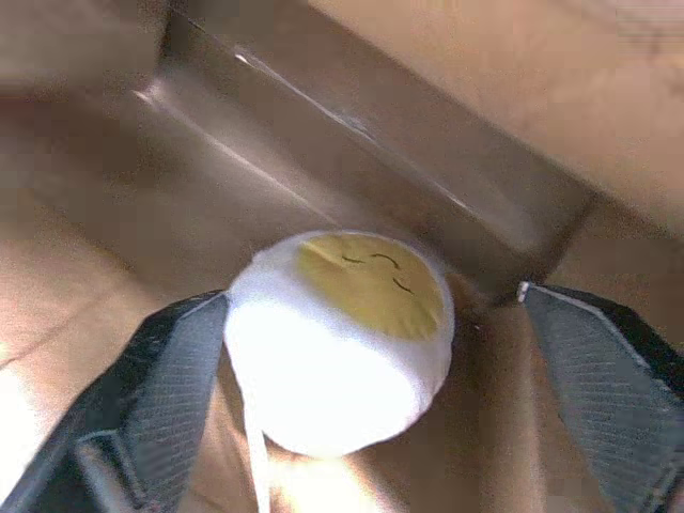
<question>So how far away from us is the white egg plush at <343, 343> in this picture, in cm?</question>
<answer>9.6 cm</answer>
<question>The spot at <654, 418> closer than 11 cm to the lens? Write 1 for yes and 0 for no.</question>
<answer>1</answer>
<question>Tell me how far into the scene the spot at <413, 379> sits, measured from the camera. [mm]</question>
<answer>98 mm</answer>
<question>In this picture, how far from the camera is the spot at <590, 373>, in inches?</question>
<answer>3.1 in</answer>
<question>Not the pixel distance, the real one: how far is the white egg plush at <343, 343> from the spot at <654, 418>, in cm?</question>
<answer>5.7 cm</answer>
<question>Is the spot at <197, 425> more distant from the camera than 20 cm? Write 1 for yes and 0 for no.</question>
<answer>0</answer>
